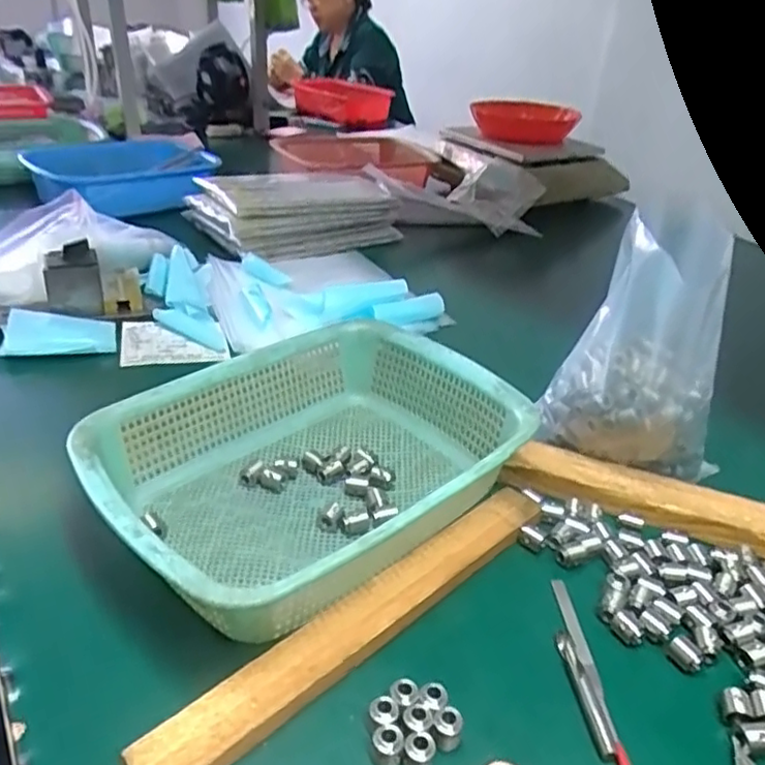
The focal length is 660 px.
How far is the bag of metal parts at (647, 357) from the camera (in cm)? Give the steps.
Edge pixels: (666, 198), (643, 469)
True size ≈ 21.1 cm
Size in pixels = √((666 - 643)² + (469 - 198)²) = 272 px
Distance from the camera = focal length · true size / size in pixels = 660 · 21.1 / 272 = 51.2 cm
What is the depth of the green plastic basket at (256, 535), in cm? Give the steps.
Edge pixels: (141, 559), (451, 349)
True size ≈ 27.7 cm
Size in pixels = √((451 - 141)² + (559 - 349)²) = 374 px
Distance from the camera = focal length · true size / size in pixels = 660 · 27.7 / 374 = 48.9 cm
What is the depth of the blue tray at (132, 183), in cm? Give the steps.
Edge pixels: (31, 176), (221, 165)
True size ≈ 32.3 cm
Size in pixels = √((221 - 31)² + (176 - 165)²) = 190 px
Distance from the camera = focal length · true size / size in pixels = 660 · 32.3 / 190 = 112.2 cm
